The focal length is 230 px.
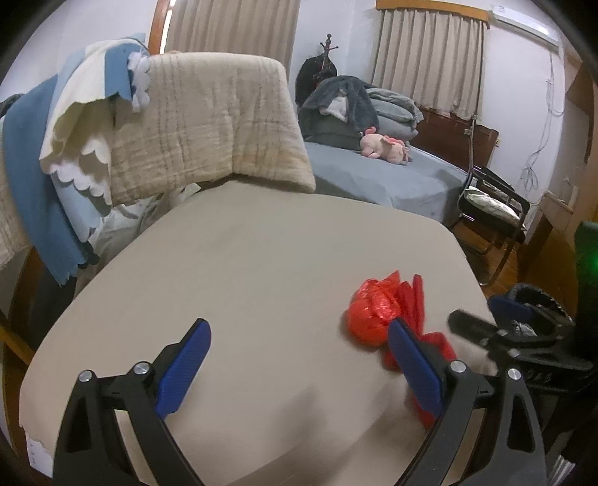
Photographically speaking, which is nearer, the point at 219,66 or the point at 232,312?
the point at 232,312

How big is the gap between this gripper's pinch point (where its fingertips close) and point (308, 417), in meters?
0.096

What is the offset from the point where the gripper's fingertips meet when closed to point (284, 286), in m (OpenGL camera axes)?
(-0.016, -0.001, -0.131)

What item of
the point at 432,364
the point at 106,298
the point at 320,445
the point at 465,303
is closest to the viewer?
the point at 432,364

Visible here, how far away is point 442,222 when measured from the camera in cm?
122.0

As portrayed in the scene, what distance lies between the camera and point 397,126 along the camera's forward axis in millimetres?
1214

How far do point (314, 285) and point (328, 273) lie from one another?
30 mm

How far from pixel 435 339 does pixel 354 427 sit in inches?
4.15

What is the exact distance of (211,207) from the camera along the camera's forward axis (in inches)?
15.27

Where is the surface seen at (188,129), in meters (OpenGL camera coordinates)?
(-0.200, 0.225, -0.333)

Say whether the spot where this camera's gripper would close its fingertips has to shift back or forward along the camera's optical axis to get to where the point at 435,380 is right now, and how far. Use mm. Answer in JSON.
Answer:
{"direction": "back", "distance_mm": 66}

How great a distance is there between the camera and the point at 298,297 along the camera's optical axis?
252 millimetres

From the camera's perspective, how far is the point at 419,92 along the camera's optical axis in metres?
1.850

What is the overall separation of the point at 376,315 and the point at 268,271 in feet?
0.463

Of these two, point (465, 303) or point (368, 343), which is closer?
point (368, 343)

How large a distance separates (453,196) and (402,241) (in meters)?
1.180

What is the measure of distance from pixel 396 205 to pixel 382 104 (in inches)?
38.07

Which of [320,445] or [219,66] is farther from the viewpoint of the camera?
[219,66]

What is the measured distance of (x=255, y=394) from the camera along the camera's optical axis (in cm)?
15.9

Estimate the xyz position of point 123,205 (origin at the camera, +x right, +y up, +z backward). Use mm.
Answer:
(-1260, 353, -1263)

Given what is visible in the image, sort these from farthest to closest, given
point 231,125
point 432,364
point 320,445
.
1. point 231,125
2. point 320,445
3. point 432,364

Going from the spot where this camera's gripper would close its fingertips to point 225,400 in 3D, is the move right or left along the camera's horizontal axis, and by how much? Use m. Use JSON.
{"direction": "left", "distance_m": 0.059}

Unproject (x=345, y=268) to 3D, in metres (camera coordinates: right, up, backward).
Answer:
(0.062, -0.018, -0.302)

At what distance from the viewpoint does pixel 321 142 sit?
1411mm

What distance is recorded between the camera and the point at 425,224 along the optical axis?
44.5 centimetres

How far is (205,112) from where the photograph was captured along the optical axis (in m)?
0.332

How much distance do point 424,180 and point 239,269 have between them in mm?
1088
